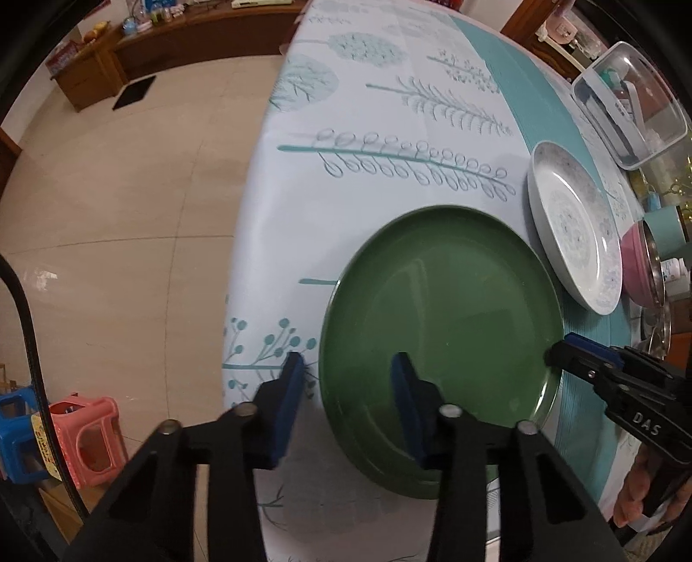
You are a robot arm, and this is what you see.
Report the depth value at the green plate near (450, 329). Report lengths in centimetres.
~13.7 cm
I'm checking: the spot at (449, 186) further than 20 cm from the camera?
No
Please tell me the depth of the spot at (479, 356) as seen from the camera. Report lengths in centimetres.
~13.8 cm
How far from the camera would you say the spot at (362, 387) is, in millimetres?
~122 mm
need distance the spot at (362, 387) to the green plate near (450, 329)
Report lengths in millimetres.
~57 mm
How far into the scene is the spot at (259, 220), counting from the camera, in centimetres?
~13.3 cm
